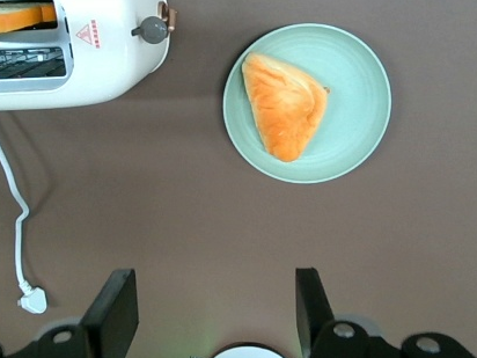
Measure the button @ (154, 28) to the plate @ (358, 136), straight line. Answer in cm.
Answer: About 29.1 centimetres
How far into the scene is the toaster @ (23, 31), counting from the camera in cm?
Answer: About 39.0 centimetres
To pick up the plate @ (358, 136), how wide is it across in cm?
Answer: About 20.3 centimetres
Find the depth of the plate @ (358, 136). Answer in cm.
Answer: About 55.7 centimetres
